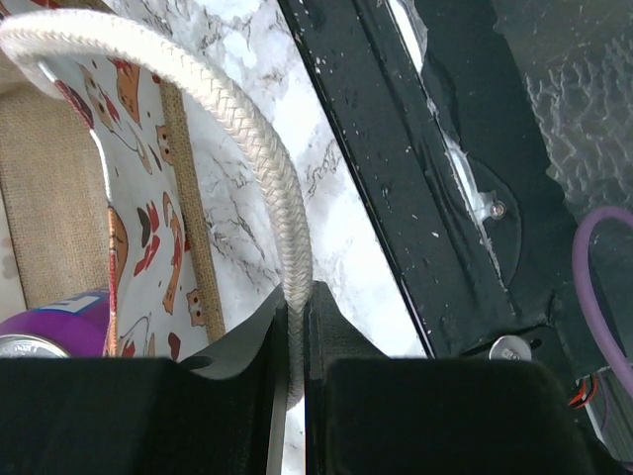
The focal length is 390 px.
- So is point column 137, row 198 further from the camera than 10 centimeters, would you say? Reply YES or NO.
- YES
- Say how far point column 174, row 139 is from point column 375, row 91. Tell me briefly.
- Somewhere around 13.6 centimeters.
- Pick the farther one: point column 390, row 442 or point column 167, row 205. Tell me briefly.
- Point column 167, row 205 is further.
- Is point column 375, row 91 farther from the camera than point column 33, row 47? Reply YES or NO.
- YES
